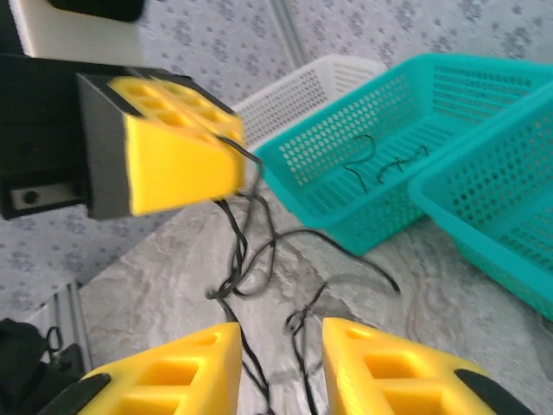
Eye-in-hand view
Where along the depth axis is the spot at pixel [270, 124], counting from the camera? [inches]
Roughly 31.8 inches

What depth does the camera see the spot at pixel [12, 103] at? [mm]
Roughly 122 millimetres

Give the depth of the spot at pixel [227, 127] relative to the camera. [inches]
Roughly 5.1 inches

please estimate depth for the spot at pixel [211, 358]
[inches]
Roughly 2.7 inches

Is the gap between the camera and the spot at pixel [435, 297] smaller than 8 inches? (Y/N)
N

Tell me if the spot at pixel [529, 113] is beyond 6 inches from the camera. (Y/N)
Y

